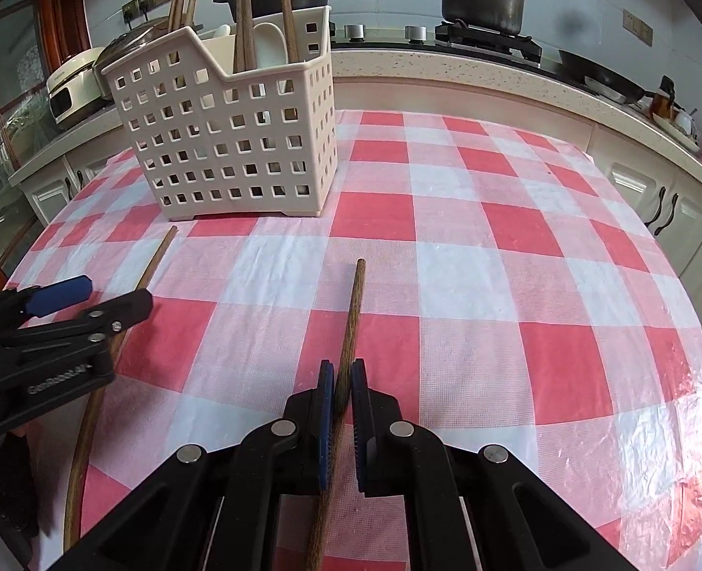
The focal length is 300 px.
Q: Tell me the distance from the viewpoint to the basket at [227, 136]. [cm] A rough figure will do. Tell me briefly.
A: The basket at [227, 136] sits 16 cm from the camera.
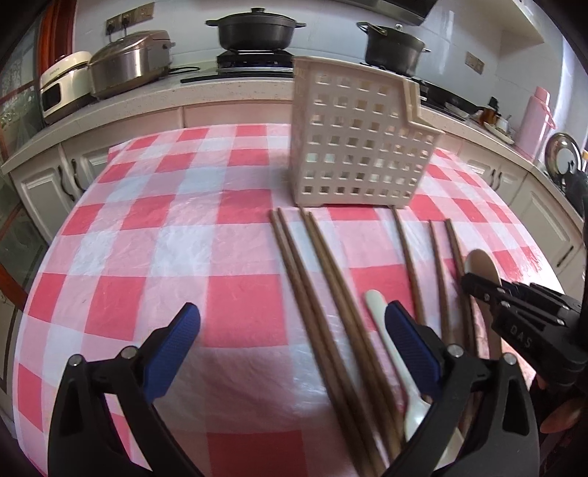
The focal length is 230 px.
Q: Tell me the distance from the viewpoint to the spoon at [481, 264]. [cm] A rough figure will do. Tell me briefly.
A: The spoon at [481, 264] sits 17 cm from the camera.
